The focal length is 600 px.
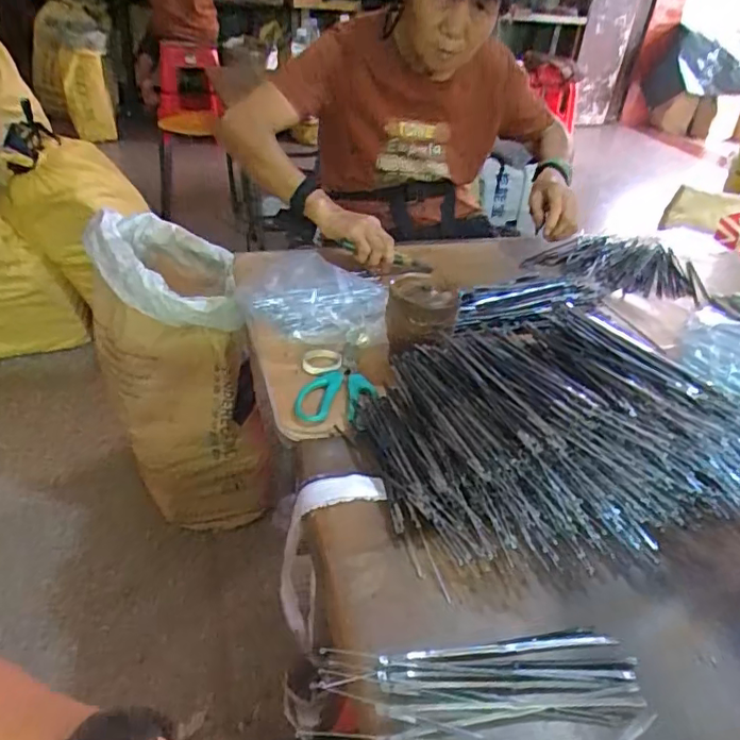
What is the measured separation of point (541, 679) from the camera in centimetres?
44.1

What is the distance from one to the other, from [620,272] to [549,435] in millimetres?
638

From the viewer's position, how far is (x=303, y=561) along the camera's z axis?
1.04m

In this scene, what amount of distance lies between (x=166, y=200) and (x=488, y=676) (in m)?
2.64

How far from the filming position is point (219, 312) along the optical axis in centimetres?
100.3

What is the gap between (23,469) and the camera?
143.8 centimetres

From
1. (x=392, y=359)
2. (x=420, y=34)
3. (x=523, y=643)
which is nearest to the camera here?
(x=523, y=643)

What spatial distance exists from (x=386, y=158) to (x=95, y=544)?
986mm

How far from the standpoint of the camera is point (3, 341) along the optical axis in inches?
59.26

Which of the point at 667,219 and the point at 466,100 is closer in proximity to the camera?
the point at 466,100

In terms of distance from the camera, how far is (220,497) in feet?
4.09

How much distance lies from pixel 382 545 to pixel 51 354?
4.554ft

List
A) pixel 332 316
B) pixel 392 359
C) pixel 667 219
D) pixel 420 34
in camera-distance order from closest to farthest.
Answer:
1. pixel 392 359
2. pixel 332 316
3. pixel 420 34
4. pixel 667 219

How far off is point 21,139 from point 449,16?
3.353ft

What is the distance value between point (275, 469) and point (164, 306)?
1.313 feet

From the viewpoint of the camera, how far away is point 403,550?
537 mm

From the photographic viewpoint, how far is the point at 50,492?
133.7 cm

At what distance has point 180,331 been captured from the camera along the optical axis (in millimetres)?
1034

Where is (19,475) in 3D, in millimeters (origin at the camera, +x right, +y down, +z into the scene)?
(-834, 252, 1427)

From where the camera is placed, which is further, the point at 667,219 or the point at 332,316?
the point at 667,219

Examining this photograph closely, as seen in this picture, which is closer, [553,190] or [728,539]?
[728,539]

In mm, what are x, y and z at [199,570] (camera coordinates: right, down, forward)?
(-337, 396, 1185)

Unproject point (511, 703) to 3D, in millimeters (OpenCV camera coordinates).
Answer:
(101, 237, 426)
